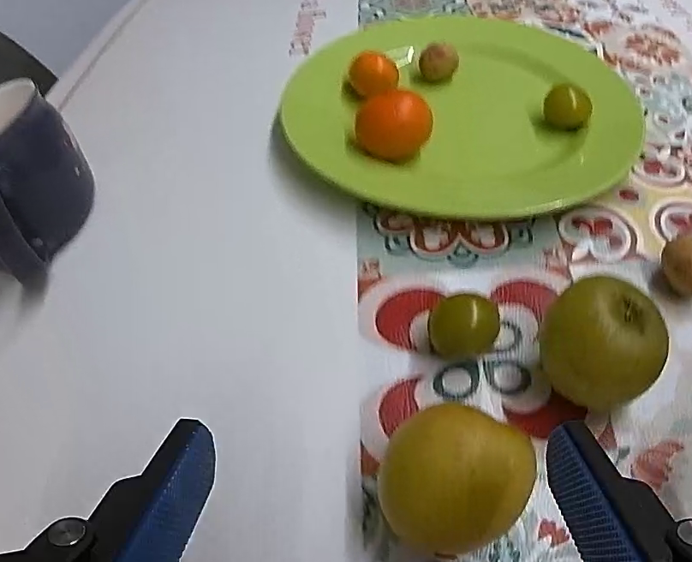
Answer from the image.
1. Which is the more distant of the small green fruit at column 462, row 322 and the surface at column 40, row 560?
The small green fruit at column 462, row 322, I'd say.
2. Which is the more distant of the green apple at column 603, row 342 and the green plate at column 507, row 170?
The green plate, I'd say.
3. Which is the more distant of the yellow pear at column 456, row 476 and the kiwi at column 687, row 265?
The kiwi, I'd say.
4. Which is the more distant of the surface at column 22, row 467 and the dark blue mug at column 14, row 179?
The dark blue mug at column 14, row 179, I'd say.
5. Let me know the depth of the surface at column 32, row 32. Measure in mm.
I'd estimate 967 mm.
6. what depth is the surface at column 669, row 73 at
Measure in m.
Estimated at 0.334 m.
